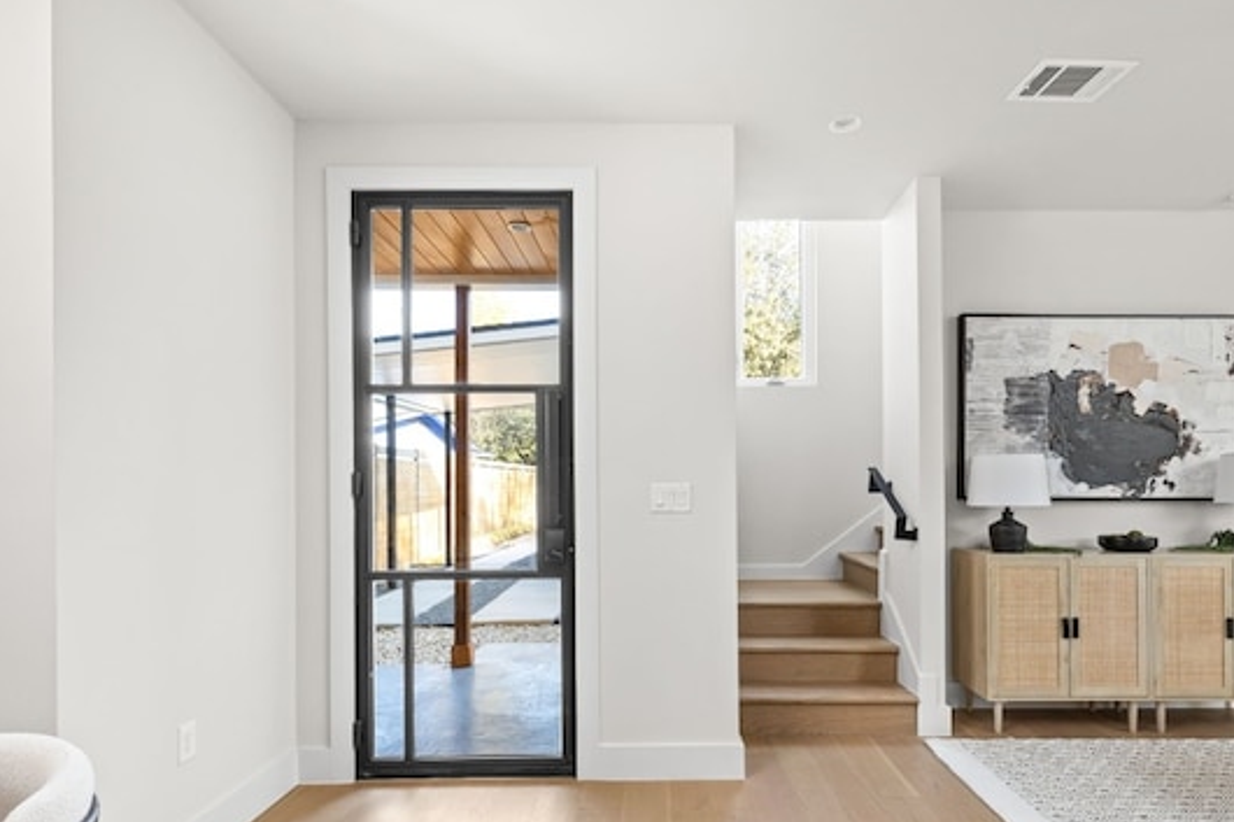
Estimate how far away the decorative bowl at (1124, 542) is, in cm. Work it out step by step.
Edge pixels: (1097, 542), (1159, 542)
Real size: about 30.5 cm
Size in pixels = 1159 - 1097 = 62 px
Focal length: about 920 px
Distance = focal length * real size / size in pixels = 920 * 30.5 / 62 = 452.6 cm
